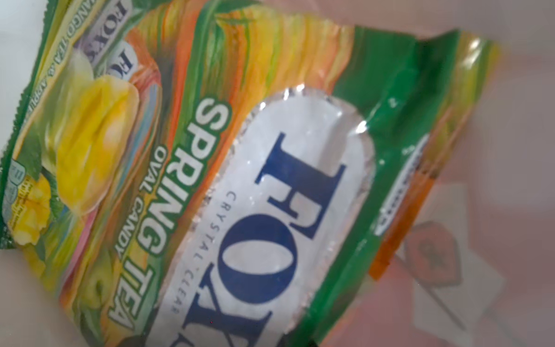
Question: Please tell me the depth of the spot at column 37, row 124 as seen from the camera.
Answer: 11.3 cm

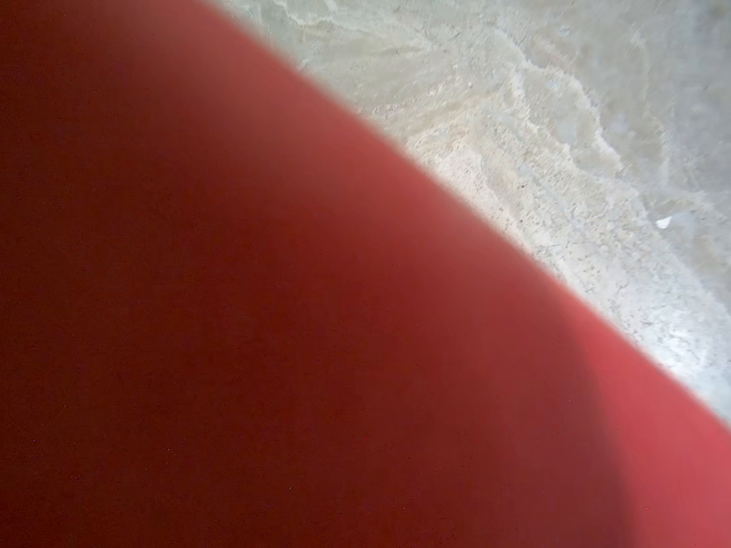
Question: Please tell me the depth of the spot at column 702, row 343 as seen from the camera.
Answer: 13.8 cm

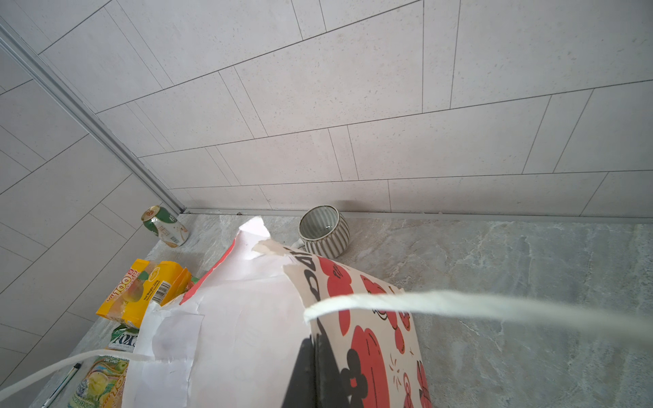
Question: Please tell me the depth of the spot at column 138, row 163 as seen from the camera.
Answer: 70.8 cm

